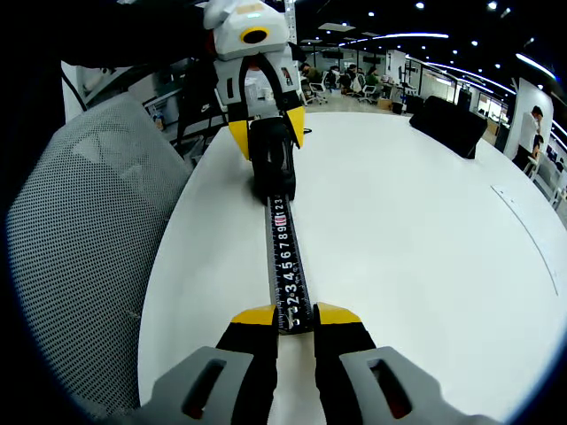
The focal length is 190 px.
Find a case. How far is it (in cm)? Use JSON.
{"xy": [272, 163], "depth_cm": 18.2}
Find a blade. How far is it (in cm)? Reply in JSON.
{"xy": [285, 260], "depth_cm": 14.2}
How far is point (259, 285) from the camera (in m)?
0.143
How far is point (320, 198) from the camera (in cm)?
21.5
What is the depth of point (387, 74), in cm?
327.6
